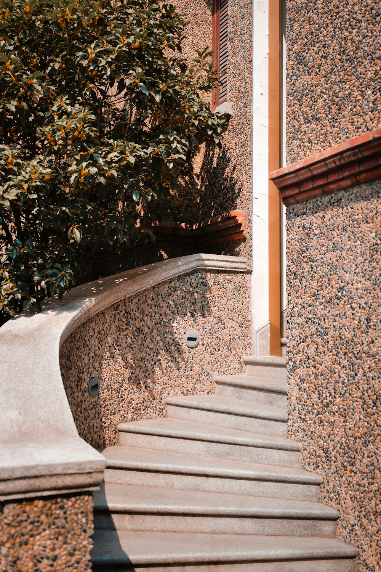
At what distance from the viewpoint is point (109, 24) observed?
4.09 metres

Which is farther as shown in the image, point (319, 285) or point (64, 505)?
point (319, 285)

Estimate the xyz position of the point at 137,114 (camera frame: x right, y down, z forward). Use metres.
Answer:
(-0.55, -1.76, 5.05)

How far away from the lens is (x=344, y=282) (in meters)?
3.25

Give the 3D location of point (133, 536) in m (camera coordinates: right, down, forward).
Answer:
(-0.34, 1.52, 2.96)

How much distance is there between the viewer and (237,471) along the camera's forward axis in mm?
3408

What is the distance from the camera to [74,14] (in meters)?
3.83

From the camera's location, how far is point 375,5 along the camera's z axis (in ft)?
10.2

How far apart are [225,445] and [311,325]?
1134 mm

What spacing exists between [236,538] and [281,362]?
1846 millimetres

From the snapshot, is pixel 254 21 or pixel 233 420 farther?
pixel 254 21

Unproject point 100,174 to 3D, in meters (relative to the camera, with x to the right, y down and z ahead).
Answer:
(-0.67, -0.83, 3.67)

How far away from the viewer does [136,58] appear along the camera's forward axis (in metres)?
4.16

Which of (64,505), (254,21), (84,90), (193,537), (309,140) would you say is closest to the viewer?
(64,505)

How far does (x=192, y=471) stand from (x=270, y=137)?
3515 mm

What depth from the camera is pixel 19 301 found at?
3949 millimetres

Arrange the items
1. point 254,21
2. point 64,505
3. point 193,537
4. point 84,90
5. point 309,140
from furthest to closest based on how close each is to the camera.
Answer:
1. point 254,21
2. point 84,90
3. point 309,140
4. point 193,537
5. point 64,505

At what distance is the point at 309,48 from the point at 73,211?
2182 millimetres

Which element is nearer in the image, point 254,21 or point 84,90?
point 84,90

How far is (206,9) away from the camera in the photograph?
6.89m

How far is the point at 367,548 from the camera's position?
9.77ft

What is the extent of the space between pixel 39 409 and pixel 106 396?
191 cm

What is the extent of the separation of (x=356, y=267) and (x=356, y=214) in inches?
13.6
